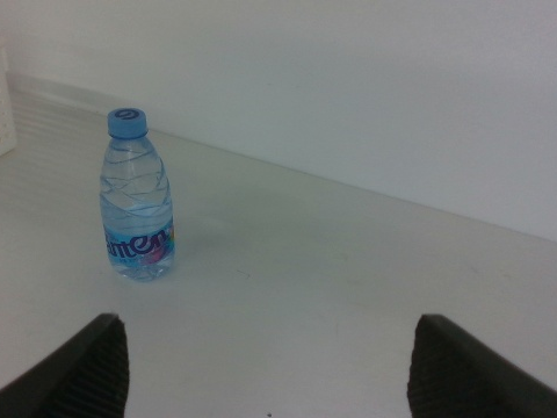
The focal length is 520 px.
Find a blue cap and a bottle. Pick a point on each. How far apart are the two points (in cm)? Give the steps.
Blue cap: at (127, 120), depth ≈ 42.7 cm
Bottle: at (135, 186), depth ≈ 44.9 cm
Offset in the image plane ≈ 5.3 cm
Depth offset = 44.9 - 42.7 = 2.2 cm
Total distance = √(offset in the image plane² + depth offset²) = √(5.3² + 2.2²) = 5.7 cm
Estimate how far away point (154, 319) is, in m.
0.470
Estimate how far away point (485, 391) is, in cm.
8.6
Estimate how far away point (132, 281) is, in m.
0.508
